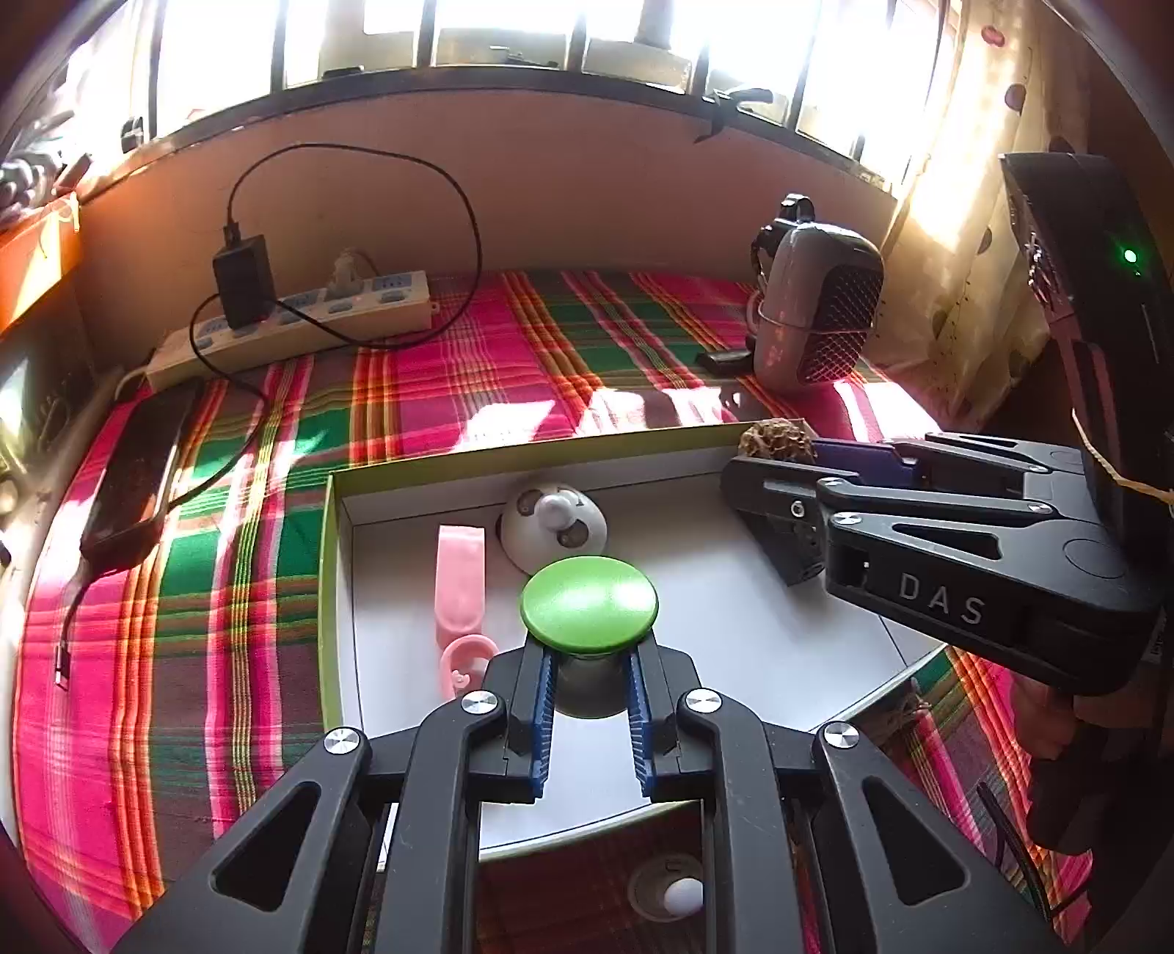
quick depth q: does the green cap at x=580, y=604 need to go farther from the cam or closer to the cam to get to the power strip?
farther
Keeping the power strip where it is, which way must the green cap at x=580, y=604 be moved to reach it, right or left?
left
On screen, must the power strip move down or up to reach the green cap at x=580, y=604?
down
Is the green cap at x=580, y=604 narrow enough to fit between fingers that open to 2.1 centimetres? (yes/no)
No
